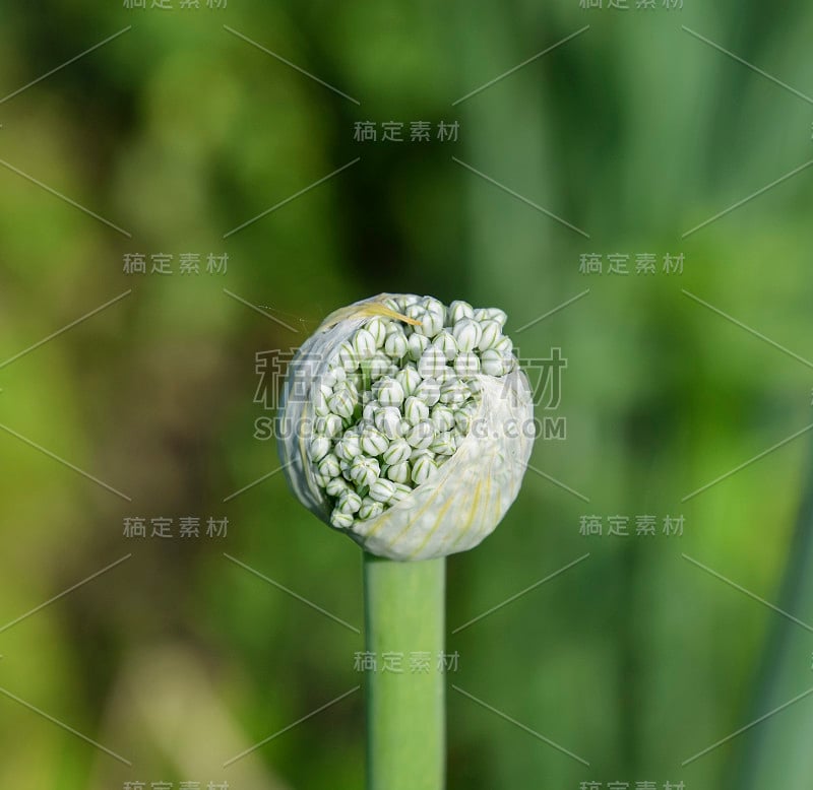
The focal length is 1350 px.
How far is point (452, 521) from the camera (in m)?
0.211
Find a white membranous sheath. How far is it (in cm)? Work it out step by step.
Location: (408, 423)
Opposite edges: (399, 295), (416, 557)
Apparent size = √((416 − 399)² + (557 − 295)²) = 263 px
Actual size ≈ 4.1 cm
Distance from the camera = focal length × actual size / apparent size = 1350 × 4.1 / 263 = 21.0 cm
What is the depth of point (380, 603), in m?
0.220
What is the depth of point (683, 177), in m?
0.261
